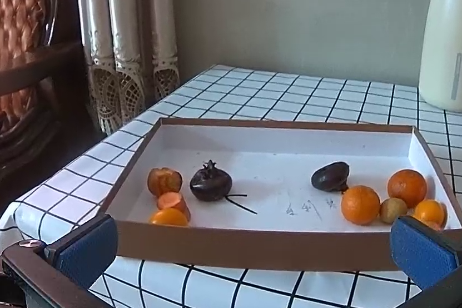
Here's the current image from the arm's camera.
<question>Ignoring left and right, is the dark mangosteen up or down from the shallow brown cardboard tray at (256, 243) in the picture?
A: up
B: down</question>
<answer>A</answer>
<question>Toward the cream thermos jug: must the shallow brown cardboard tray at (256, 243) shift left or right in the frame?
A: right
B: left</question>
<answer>A</answer>
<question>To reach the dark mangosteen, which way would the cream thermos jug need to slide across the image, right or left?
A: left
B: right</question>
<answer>A</answer>
